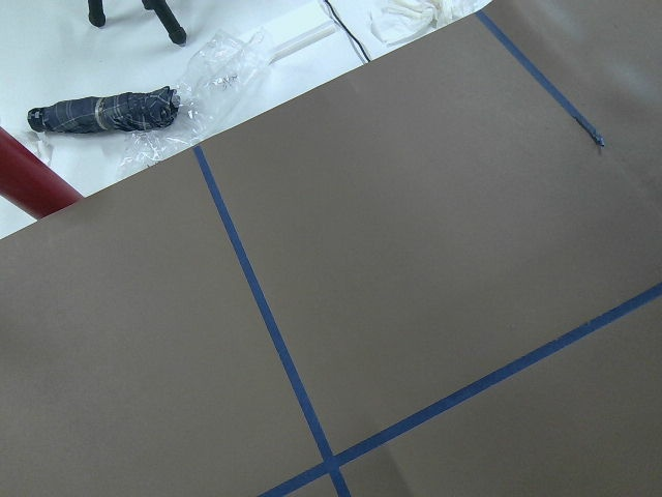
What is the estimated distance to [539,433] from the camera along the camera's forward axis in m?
0.412

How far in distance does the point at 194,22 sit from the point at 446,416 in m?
0.758

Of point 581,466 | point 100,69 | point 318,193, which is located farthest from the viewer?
point 100,69

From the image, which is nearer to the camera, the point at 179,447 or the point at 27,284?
the point at 179,447

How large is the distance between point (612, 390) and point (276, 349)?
0.305 metres

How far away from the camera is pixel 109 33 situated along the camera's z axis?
2.828ft

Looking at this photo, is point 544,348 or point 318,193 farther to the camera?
point 318,193

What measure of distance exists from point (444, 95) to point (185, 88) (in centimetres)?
39.7

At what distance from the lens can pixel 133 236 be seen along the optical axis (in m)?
0.553

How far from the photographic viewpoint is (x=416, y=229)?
505mm

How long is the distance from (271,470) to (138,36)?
0.767 metres

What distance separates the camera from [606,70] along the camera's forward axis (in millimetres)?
550

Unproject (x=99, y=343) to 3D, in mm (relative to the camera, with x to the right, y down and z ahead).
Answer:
(-243, 97, 505)

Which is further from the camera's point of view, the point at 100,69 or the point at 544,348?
the point at 100,69

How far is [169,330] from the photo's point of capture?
0.500 meters

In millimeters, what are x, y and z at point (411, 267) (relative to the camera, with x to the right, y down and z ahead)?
(81, 17, 489)

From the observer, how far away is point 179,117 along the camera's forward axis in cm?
72.2

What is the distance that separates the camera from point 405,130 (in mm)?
557

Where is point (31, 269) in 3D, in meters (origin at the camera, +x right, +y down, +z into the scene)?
(-0.347, 0.021, 0.555)

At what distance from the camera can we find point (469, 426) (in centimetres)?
42.2

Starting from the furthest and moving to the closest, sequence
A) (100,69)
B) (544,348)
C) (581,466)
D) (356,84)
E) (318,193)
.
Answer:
(100,69)
(356,84)
(318,193)
(544,348)
(581,466)

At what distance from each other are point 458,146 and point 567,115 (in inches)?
4.90

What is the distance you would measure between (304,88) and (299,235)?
1.024 ft
